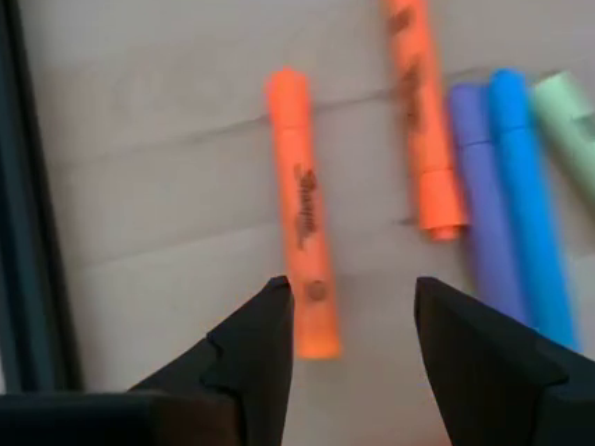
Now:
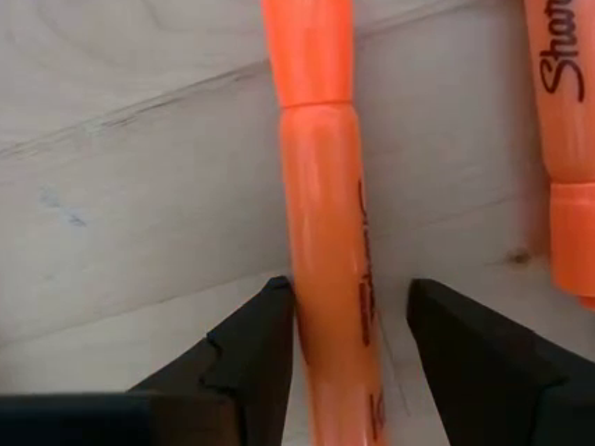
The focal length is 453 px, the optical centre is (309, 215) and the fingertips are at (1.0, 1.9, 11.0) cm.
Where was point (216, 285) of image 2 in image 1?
[235, 231]
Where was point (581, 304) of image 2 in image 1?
[433, 235]
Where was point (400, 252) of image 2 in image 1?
[339, 214]
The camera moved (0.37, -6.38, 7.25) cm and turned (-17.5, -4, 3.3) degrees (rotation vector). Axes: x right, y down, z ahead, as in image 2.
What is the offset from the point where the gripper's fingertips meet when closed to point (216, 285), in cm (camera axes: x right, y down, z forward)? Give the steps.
Same point in image 1: (235, 231)
Lens distortion: small
Without the rotation = (235, 231) rotated by (17.5, 4, -3.3) degrees = (262, 94)
Shift in y = 94 − 285 = -191 px
Pixels from centre = 94 − 215 = -121 px
Depth = (focal length × move down − pixels from centre × move ahead) ÷ shift = (453 × (-6.38) − (-121) × 7.25) ÷ (-191) = (-2890.14 − (-877.25)) ÷ (-191) = -2012.89 ÷ (-191) = 10.5 cm
Right of the camera = (x − centre x) × depth ÷ focal length = (216 − 309) × 10.5 ÷ 453 = -2.2 cm
Down from the camera = (y − centre y) × depth ÷ focal length = (285 − 215) × 10.5 ÷ 453 = 1.6 cm
Offset = (right, down, depth) − fingertips = (-2.2, 1.6, 10.5) − (1.0, 1.9, 11.0) = (-3.2, -0.3, -0.5) cm
If I closed now, would that point be between the fingertips? maybe
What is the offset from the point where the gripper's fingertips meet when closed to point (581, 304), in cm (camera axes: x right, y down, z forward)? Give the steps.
Same point in image 1: (433, 235)
Lens distortion: small
Without the rotation = (433, 235) rotated by (17.5, 4, -3.3) degrees = (470, 84)
Shift in y = 84 − 304 = -220 px
Pixels from centre = 84 − 215 = -131 px
Depth = (focal length × move down − pixels from centre × move ahead) ÷ shift = (453 × (-6.38) − (-131) × 7.25) ÷ (-220) = (-2890.14 − (-949.75)) ÷ (-220) = -1940.39 ÷ (-220) = 8.8 cm
Right of the camera = (x − centre x) × depth ÷ focal length = (581 − 309) × 8.8 ÷ 453 = 5.3 cm
Down from the camera = (y − centre y) × depth ÷ focal length = (304 − 215) × 8.8 ÷ 453 = 1.7 cm
Offset = (right, down, depth) − fingertips = (5.3, 1.7, 8.8) − (1.0, 1.9, 11.0) = (4.3, -0.2, -2.2) cm
If I closed now, would that point be between the fingertips? maybe
